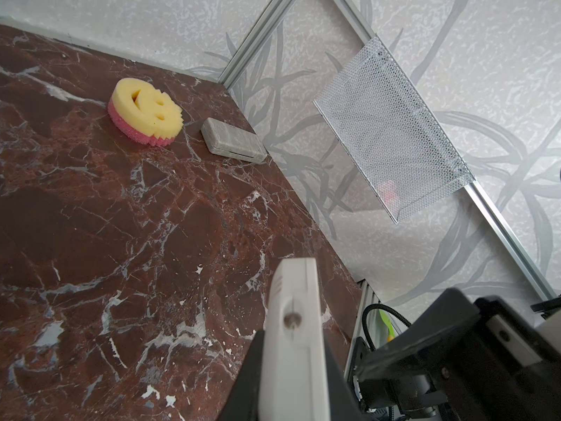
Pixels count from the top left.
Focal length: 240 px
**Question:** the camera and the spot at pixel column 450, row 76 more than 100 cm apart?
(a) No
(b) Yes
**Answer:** a

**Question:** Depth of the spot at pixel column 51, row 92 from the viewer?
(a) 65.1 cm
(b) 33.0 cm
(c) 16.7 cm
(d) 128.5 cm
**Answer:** b

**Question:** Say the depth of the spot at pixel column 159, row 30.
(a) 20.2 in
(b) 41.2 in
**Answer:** a

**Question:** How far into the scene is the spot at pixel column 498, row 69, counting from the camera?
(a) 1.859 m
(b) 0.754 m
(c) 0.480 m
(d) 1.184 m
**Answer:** c

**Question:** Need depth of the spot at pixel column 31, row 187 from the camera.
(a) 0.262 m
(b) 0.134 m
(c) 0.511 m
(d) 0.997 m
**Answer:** a

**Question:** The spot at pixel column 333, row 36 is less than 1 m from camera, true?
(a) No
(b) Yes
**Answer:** b

